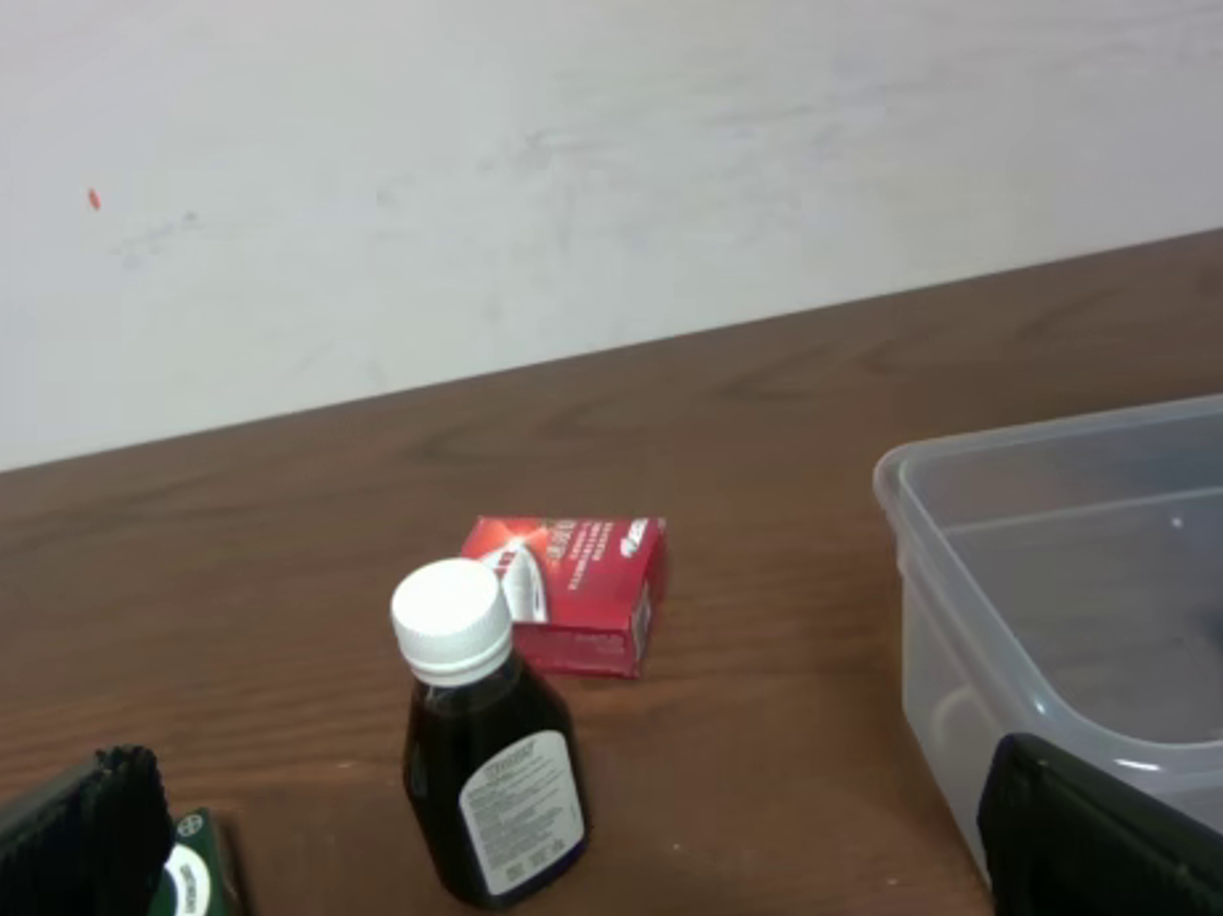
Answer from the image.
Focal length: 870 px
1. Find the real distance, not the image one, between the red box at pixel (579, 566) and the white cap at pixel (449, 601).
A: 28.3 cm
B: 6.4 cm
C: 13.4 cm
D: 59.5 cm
C
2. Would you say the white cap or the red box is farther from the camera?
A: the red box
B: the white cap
A
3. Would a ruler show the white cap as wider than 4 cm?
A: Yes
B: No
B
